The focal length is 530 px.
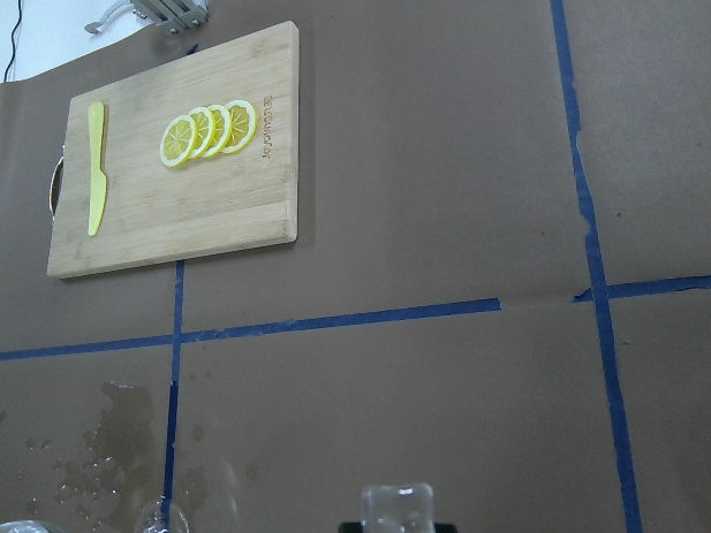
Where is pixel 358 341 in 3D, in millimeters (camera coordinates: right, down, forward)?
(3, 65, 460)

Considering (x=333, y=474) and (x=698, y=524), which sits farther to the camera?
(x=333, y=474)

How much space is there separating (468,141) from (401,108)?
76 millimetres

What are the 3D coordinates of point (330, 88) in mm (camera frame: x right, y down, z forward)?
(-26, -180, 538)

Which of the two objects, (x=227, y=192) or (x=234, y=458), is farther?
(x=227, y=192)

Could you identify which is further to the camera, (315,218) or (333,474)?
(315,218)

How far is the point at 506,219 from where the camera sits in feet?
1.421

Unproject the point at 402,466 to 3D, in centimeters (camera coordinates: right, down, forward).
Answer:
(3.7, 15.8, 42.0)

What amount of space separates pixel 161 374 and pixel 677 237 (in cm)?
47.2

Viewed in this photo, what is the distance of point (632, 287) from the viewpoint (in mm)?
384

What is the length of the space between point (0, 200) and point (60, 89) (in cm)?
17.4

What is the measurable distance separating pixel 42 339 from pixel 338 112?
1.431ft

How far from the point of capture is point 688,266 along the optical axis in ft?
1.222

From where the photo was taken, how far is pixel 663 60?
0.412 m

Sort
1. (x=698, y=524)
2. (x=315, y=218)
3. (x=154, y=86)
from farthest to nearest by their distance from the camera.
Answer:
1. (x=154, y=86)
2. (x=315, y=218)
3. (x=698, y=524)

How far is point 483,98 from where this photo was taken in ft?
1.531

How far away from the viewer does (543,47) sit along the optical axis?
0.455 m

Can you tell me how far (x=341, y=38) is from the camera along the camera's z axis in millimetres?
546

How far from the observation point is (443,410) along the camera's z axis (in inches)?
16.43

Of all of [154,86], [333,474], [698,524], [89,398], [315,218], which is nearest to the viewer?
[698,524]

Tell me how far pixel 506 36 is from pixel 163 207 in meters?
0.381

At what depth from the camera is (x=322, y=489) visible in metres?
0.442

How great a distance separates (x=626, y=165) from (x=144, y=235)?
0.466m
